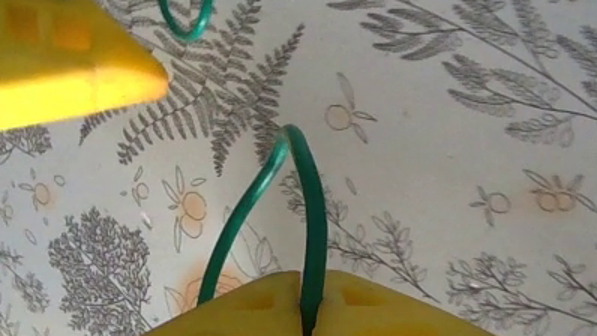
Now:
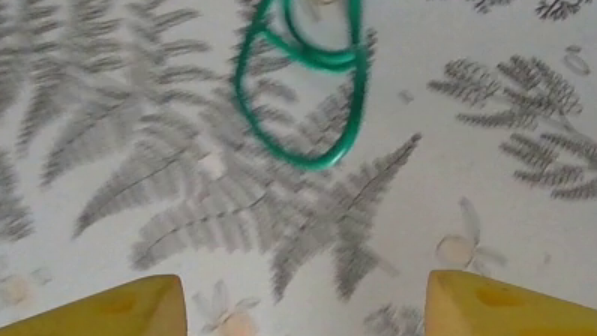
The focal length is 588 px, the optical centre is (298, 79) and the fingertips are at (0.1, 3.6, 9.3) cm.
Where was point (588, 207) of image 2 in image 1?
[430, 65]
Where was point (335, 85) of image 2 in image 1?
out of view
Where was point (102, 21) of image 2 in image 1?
out of view
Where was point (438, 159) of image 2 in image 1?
[318, 42]
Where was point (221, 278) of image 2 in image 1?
[178, 164]
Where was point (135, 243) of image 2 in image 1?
[119, 143]
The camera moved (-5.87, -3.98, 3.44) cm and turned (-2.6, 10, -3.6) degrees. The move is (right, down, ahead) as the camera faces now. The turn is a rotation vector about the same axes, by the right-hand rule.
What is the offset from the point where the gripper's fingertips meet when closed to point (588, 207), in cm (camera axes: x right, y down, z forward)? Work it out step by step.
In image 1: (430, 65)
Lens distortion: small
Without the rotation = (430, 65) rotated by (2.6, -10, 3.6) degrees = (327, 44)
Shift in x = 327 - 588 = -261 px
Pixels from centre = 327 - 298 = 29 px
Depth = (focal length * move right - pixels from centre * move ahead) / shift = (588 * (-5.87) - 29 * 3.44) / (-261) = (-3451.56 - 99.76) / (-261) = -3551.32 / (-261) = 13.6 cm
Right of the camera = (x - centre x) * depth / focal length = (588 - 298) * 13.6 / 588 = 6.7 cm
Down from the camera = (y - centre y) * depth / focal length = (207 - 79) * 13.6 / 588 = 3.0 cm
From the fingertips = (right, down, depth) - fingertips = (6.7, 3.0, 13.6) - (0.1, 3.6, 9.3) = (6.6, -0.6, 4.3) cm
Between the fingers? no
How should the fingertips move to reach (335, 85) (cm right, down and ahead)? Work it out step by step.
In image 1: out of view, so can't triangulate
Depth ~ 15.0 cm
Right of the camera = (x - centre x) * depth / focal length = (335 - 298) * 15.0 / 588 = 0.9 cm
Down from the camera = (y - centre y) * depth / focal length = (85 - 79) * 15.0 / 588 = 0.2 cm
From the fingertips = (right, down, depth) - fingertips = (0.9, 0.2, 15.0) - (0.1, 3.6, 9.3) = (0.8, -3.4, 5.7) cm
Between the fingers? no
